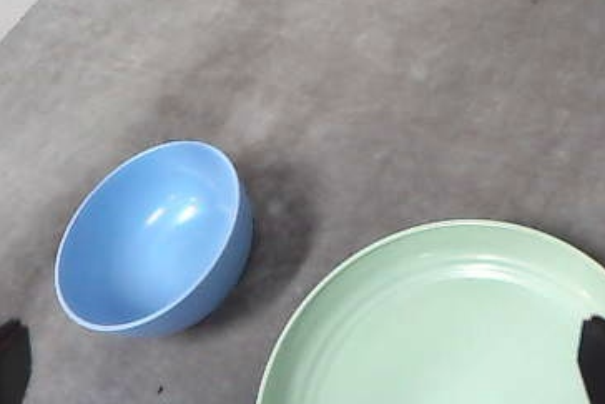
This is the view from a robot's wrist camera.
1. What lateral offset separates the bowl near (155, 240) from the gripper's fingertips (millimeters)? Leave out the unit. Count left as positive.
104
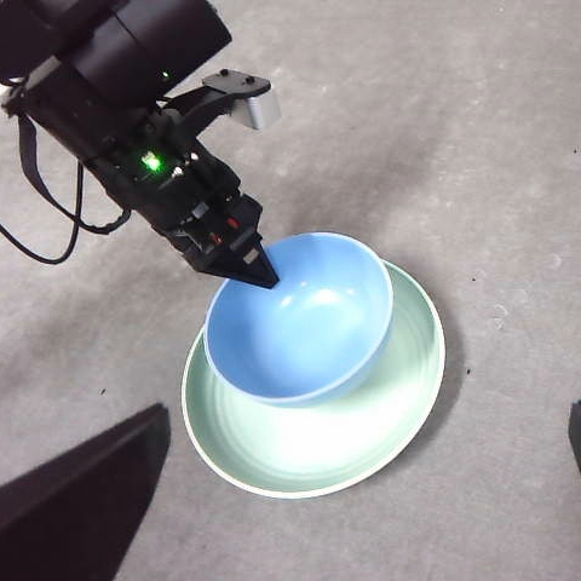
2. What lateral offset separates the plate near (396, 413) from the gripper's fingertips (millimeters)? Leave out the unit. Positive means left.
-19
